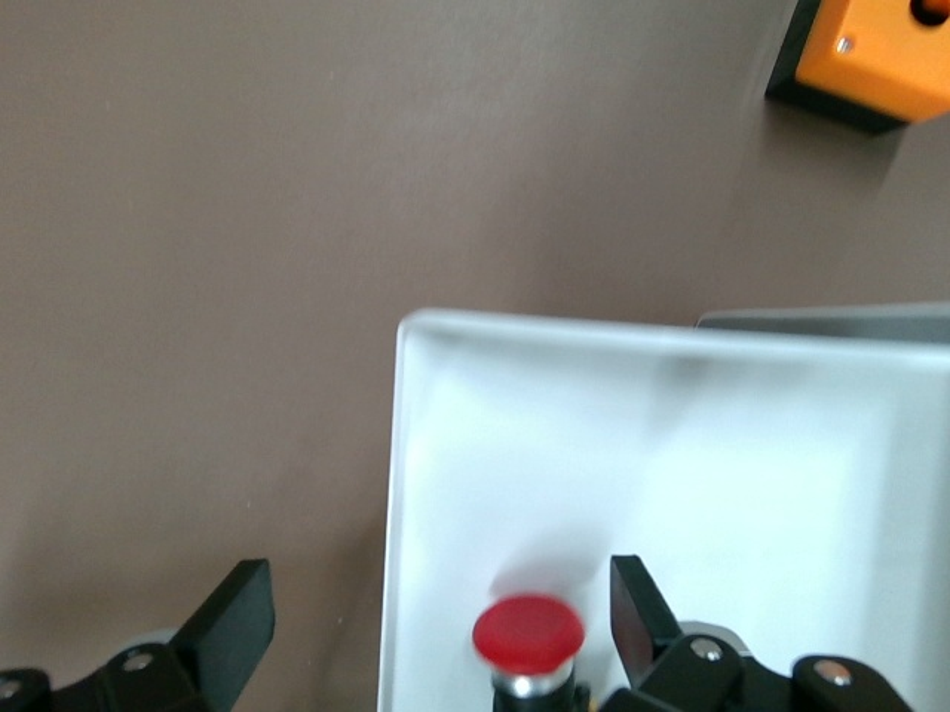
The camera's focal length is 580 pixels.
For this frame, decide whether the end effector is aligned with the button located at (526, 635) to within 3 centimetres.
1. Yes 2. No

2. No

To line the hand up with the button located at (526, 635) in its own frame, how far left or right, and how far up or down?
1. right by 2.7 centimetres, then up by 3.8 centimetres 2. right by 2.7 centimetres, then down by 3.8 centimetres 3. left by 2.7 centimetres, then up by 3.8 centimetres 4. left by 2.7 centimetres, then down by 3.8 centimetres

2. right by 2.7 centimetres, then down by 3.8 centimetres

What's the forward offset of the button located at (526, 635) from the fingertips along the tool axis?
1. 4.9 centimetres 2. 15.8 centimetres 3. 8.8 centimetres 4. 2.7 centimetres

4. 2.7 centimetres

